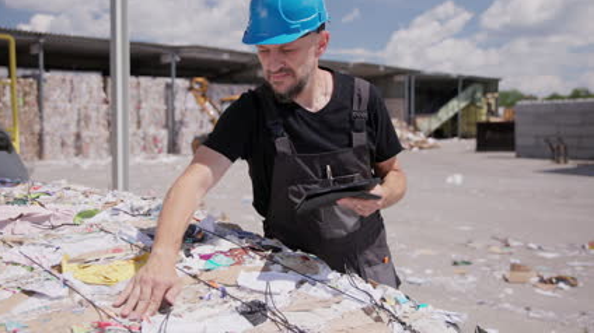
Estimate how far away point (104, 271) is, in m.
1.693
